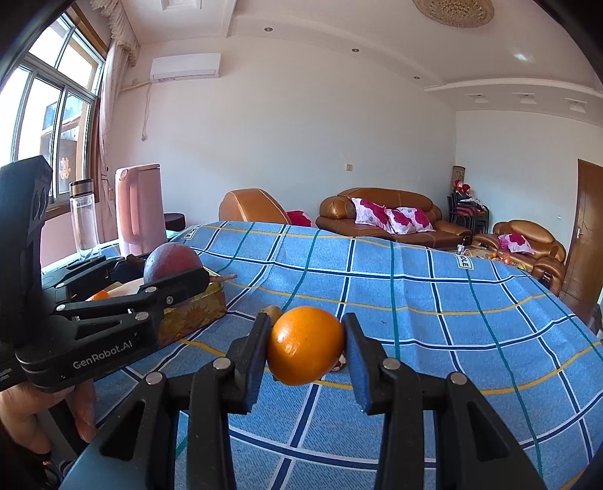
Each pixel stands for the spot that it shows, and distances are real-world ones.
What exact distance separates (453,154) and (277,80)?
137.64 inches

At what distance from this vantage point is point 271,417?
15.7 centimetres

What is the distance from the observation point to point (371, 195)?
2.807 m

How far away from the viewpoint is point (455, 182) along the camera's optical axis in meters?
3.315

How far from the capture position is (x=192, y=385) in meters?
0.061

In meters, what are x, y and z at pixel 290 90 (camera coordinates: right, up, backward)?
(-0.166, 1.998, -2.203)

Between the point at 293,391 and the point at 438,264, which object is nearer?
the point at 293,391

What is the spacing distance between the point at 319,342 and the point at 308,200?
2802 mm

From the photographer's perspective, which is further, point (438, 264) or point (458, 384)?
point (438, 264)

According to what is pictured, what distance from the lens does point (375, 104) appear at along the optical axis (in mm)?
2624

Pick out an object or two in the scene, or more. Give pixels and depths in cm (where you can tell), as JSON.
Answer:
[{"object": "blue checked cloth", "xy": [415, 320], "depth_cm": 28.5}, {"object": "clear bottle", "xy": [84, 219]}]

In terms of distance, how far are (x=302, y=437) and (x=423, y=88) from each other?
14.848ft

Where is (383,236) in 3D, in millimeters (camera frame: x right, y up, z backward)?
(790, 226, -2213)

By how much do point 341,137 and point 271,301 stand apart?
9.416 ft

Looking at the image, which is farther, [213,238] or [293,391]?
[213,238]

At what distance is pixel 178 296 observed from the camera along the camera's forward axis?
0.411 ft

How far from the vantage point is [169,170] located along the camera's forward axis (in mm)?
2067

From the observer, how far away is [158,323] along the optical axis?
99 millimetres
